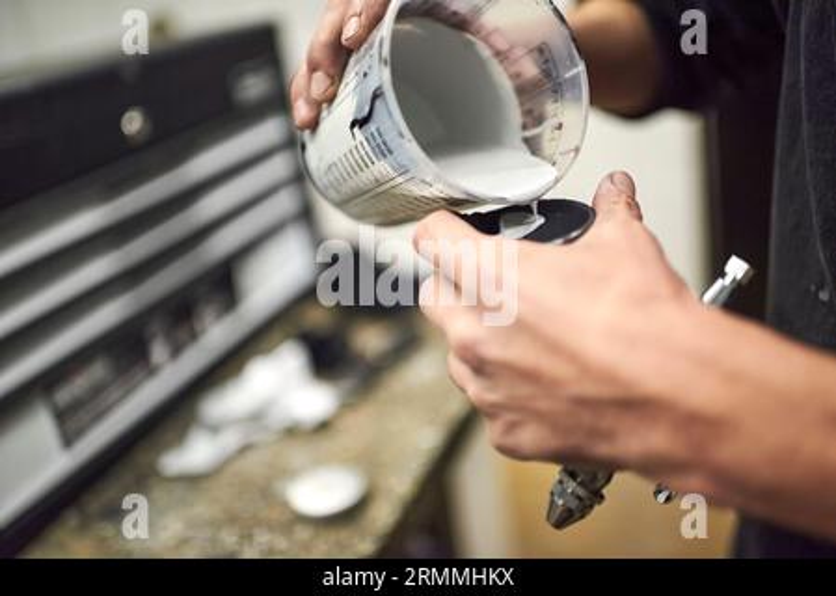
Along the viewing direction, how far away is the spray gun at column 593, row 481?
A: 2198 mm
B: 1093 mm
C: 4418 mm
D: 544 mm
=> D
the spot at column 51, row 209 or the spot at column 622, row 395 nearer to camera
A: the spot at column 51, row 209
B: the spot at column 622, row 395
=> B
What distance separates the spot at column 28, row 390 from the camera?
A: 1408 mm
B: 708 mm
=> B
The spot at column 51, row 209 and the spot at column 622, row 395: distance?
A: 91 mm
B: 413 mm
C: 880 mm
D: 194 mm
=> B
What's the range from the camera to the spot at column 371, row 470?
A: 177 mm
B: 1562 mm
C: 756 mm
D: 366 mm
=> C
